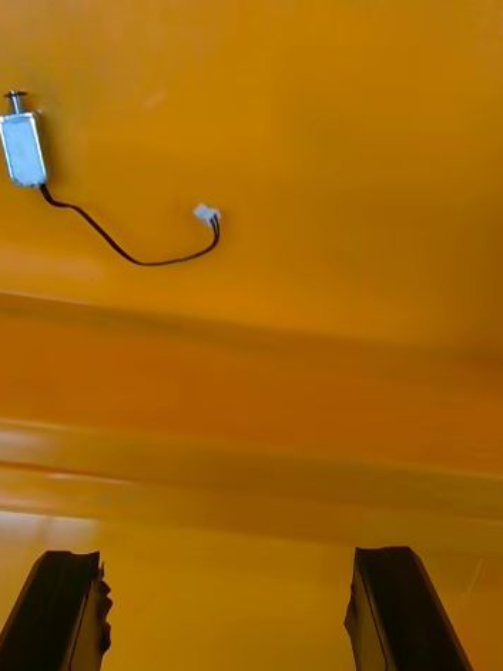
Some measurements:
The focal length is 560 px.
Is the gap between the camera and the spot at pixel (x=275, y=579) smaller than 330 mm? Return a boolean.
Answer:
true
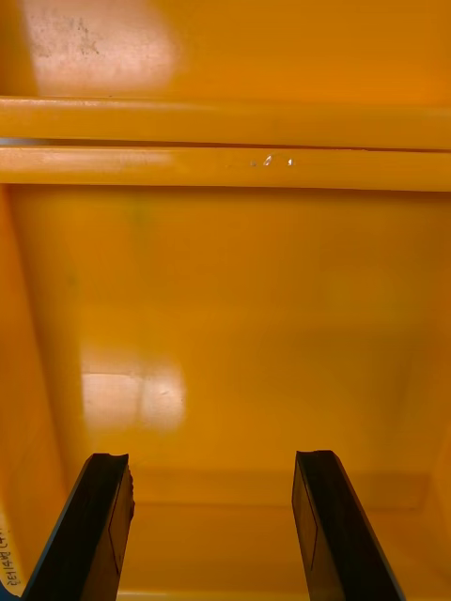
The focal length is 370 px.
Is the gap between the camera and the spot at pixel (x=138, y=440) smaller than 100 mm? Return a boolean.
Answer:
false
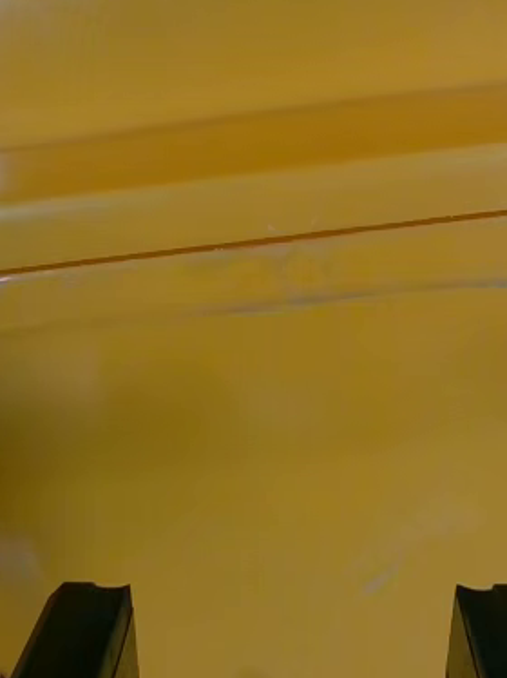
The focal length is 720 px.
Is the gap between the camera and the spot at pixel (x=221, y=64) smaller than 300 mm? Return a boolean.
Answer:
true
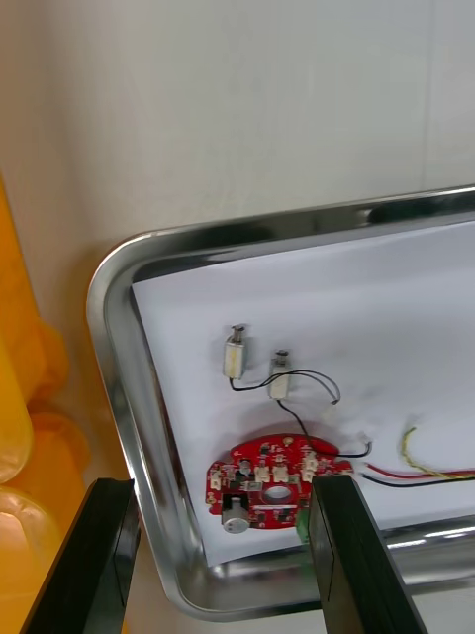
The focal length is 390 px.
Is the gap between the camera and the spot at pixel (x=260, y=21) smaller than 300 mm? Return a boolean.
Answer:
true
